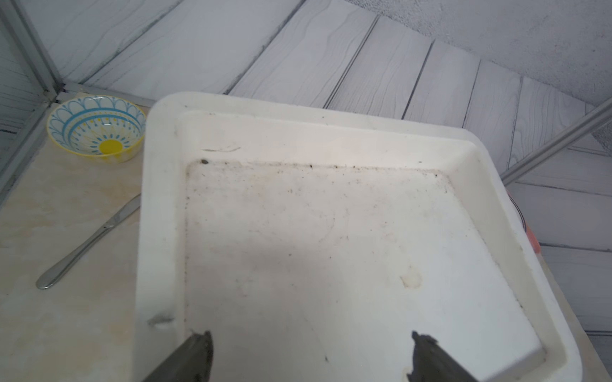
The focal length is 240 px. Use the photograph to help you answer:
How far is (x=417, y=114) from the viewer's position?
23.33 inches

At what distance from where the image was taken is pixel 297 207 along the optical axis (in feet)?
0.505

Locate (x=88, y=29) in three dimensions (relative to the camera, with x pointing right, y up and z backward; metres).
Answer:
(-0.358, 0.249, -0.394)

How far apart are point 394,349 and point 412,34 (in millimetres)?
515

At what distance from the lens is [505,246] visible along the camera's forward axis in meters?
0.187

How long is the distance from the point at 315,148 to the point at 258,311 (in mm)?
102

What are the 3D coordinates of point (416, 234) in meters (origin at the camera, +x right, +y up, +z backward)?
(0.081, -0.030, -0.176)

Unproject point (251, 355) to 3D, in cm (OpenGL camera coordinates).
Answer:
(-2.7, -7.5, -11.0)

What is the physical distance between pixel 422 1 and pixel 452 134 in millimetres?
361

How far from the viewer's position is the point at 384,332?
0.137m

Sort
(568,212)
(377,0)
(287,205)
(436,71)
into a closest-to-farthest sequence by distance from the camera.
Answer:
(287,205) < (377,0) < (436,71) < (568,212)

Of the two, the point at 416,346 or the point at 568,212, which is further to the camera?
the point at 568,212

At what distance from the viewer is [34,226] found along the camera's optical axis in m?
0.296

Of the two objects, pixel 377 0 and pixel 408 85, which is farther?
pixel 408 85

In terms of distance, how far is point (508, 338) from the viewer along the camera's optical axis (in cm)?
16.3

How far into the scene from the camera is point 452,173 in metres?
0.217

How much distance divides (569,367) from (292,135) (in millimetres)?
231

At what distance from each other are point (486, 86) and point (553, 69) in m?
0.135

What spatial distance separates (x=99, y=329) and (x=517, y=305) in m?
0.417

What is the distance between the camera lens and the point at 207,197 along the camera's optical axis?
0.447ft

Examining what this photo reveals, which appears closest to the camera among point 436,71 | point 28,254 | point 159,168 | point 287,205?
point 159,168

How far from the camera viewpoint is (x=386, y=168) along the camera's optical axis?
198 millimetres

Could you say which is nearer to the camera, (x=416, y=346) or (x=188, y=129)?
(x=416, y=346)
